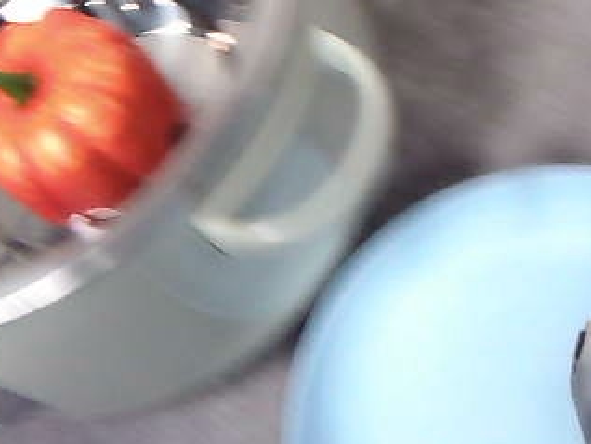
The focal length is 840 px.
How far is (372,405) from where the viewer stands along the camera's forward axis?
324mm

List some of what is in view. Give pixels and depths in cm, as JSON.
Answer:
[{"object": "blue plate", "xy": [512, 379], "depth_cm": 31.4}, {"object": "open steamer", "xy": [162, 287], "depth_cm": 25.2}]

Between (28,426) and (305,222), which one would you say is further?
(28,426)

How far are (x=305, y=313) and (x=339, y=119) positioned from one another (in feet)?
0.355

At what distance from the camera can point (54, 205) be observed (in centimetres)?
30.4

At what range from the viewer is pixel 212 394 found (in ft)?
1.148

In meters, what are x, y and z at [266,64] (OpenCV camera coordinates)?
(-0.008, -0.046, 0.239)

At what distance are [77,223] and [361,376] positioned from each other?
123 mm

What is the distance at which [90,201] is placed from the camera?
0.302m

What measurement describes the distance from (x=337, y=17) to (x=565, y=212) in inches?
4.80

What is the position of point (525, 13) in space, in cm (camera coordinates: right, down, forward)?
(10.1, -9.2, 36.8)

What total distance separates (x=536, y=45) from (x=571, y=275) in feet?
0.347

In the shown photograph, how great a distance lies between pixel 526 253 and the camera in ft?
1.063

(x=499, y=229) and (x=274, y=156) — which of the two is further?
(x=499, y=229)

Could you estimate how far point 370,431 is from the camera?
32.1 centimetres

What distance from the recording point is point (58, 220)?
315 mm

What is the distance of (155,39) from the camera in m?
0.405

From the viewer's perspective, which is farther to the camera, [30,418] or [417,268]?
[30,418]
